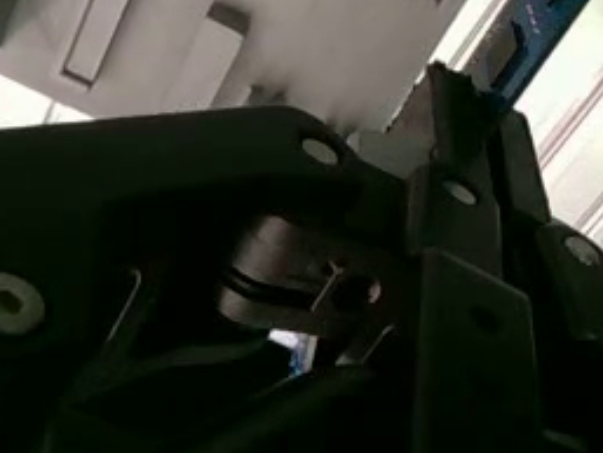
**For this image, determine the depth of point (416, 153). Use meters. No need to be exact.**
0.13 m.

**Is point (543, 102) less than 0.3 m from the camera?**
No.

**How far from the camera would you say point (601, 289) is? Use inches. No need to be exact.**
5 in.

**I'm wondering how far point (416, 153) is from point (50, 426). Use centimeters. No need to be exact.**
7 cm.

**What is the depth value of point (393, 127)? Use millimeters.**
157 mm.

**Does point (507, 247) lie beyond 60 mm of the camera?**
Yes.

